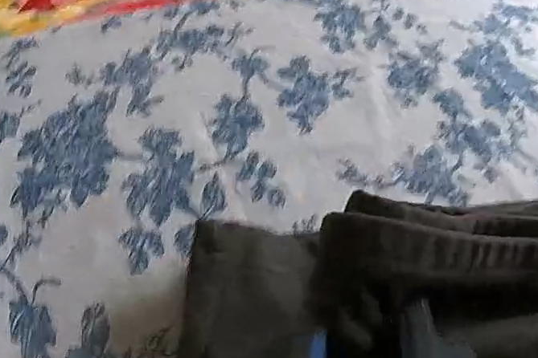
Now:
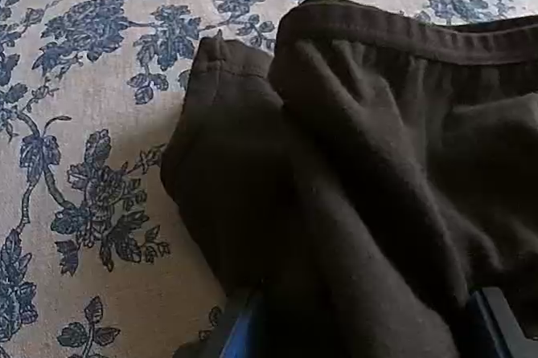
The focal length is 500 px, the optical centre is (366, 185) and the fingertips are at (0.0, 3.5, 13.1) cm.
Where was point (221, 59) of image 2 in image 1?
[222, 250]
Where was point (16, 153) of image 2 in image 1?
[6, 321]
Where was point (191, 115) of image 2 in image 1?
[197, 326]
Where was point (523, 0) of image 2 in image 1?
[535, 120]
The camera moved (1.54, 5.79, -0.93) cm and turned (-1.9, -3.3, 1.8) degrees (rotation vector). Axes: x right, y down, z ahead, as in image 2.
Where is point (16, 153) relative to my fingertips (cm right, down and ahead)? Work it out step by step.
Same point in image 1: (6, 321)
Lens distortion: too large to triangulate
Depth ≈ 15.2 cm
Right of the camera ≈ -13.0 cm
Down from the camera ≈ -1.2 cm
Offset = (right, down, depth) - fingertips = (-13.0, -1.2, 15.2) - (0.0, 3.5, 13.1) = (-13.0, -4.7, 2.1) cm
Between the fingers? no
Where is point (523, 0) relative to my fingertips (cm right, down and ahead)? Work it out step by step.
Same point in image 1: (535, 120)
Lens distortion: too large to triangulate
Depth ≈ 25.7 cm
Right of the camera ≈ 8.8 cm
Down from the camera ≈ -10.4 cm
Offset = (right, down, depth) - fingertips = (8.8, -10.4, 25.7) - (0.0, 3.5, 13.1) = (8.8, -13.9, 12.6) cm
Between the fingers? no
